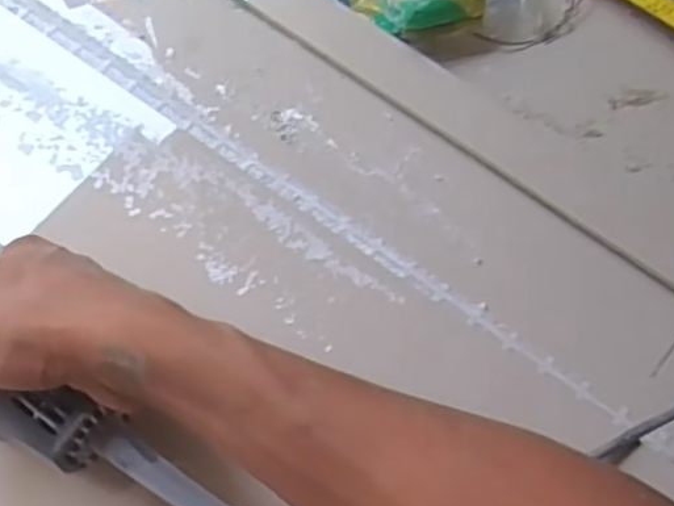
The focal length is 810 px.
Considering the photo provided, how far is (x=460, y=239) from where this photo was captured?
559mm

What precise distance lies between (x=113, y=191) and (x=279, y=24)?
0.736ft

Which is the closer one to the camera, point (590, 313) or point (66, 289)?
point (66, 289)

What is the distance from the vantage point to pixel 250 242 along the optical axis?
17.86 inches

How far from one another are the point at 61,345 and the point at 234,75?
335mm

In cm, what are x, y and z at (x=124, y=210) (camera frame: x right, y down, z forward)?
(-12.3, -2.4, 46.3)

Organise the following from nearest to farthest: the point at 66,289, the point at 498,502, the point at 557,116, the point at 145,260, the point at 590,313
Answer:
the point at 498,502, the point at 66,289, the point at 145,260, the point at 590,313, the point at 557,116

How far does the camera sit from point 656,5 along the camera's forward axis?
0.637 meters

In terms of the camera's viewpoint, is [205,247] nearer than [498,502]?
No

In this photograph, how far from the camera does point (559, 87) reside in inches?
24.12

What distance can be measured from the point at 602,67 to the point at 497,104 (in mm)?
87

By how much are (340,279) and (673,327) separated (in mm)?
239

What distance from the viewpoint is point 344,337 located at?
43.5 cm

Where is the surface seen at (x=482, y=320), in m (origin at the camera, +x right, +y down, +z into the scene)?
(0.085, 0.040, 0.483)

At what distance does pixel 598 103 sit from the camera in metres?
0.612

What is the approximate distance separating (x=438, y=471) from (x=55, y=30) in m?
0.427

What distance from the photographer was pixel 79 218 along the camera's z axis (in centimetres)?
45.8

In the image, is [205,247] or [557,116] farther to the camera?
[557,116]

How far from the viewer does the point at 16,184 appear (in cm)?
46.1

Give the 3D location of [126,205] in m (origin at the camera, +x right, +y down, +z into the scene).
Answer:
(-0.122, -0.027, 0.464)

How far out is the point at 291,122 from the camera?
590 mm

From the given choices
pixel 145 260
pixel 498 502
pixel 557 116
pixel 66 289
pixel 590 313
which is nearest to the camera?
pixel 498 502

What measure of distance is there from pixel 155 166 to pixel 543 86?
300 mm
